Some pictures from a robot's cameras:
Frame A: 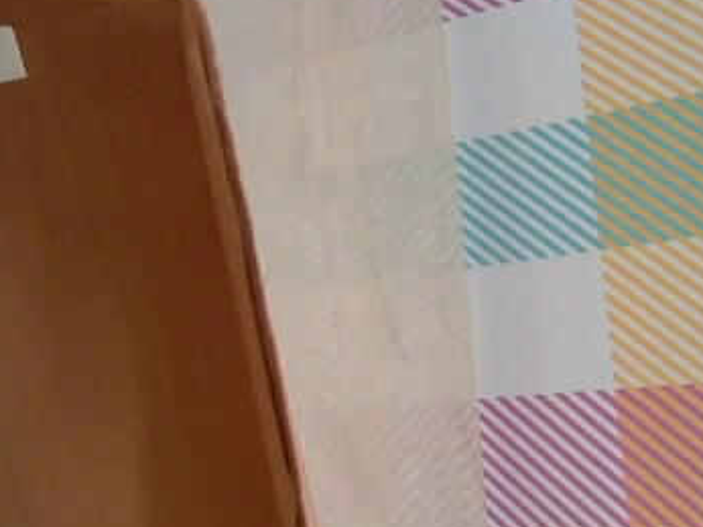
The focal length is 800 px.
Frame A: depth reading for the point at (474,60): 0.560 m
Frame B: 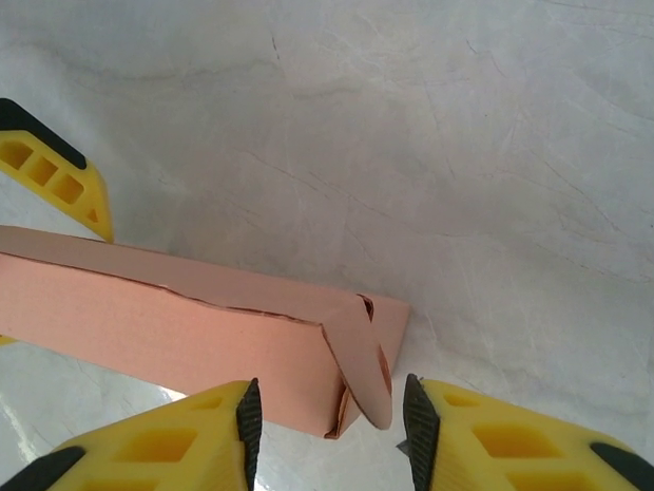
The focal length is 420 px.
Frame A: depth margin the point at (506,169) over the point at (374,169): 0.155 m
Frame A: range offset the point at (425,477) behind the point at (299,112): 0.073 m
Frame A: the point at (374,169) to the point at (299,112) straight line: 0.076 m
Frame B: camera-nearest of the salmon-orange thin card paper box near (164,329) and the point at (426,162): The salmon-orange thin card paper box near (164,329)
